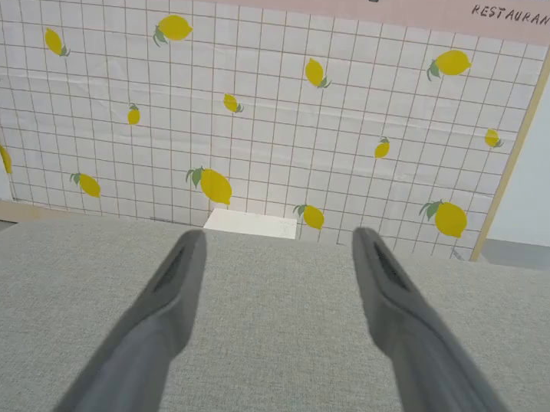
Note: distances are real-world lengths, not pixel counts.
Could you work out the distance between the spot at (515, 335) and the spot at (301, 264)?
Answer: 197 mm
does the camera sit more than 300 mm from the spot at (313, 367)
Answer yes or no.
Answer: no
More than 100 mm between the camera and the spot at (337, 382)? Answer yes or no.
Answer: yes
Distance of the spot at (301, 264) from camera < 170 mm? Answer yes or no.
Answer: no
